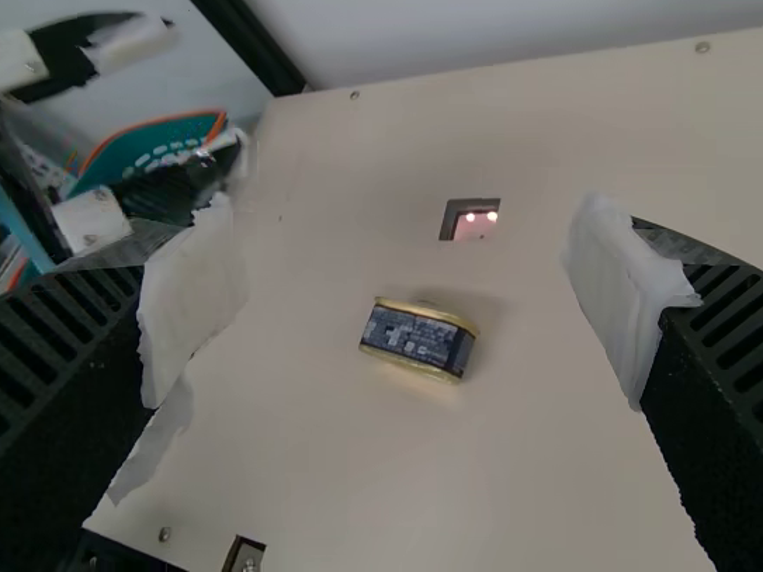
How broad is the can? My estimate is 2.2 inches.
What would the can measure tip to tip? It's about 3.8 inches long.
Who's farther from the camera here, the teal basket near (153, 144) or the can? The teal basket is deeper.
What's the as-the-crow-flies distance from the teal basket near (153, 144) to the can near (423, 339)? I get 25.6 inches.
